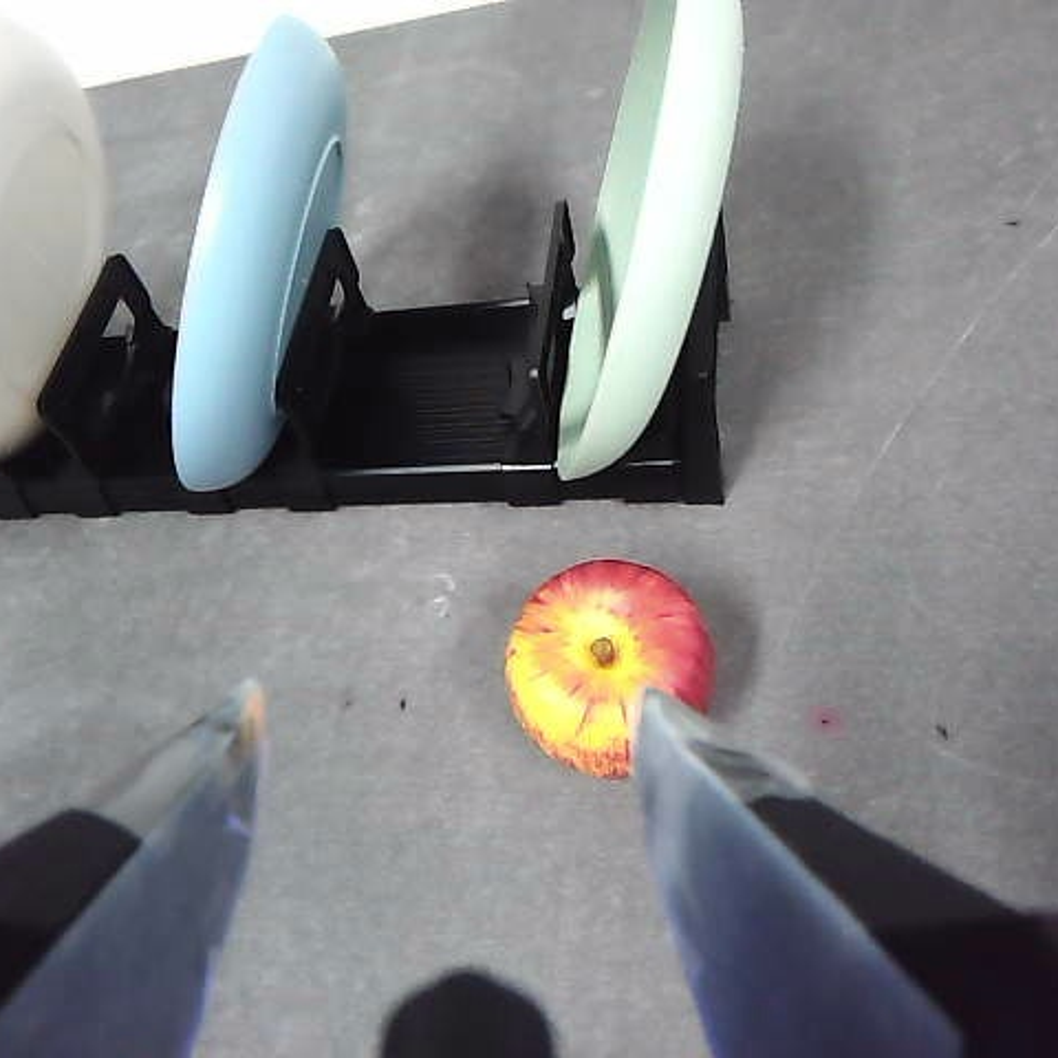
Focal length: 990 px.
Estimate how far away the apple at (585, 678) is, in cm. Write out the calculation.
True span ≈ 6.8 cm
Edge pixels: (525, 727), (688, 596)
Span in pixels = √((688 − 525)² + (727 − 596)²) = 209 px
Depth = focal length × true span ÷ span in pixels = 990 × 6.8 ÷ 209 = 32.2 cm
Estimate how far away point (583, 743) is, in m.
0.318
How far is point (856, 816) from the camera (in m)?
0.331
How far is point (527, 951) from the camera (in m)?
0.337
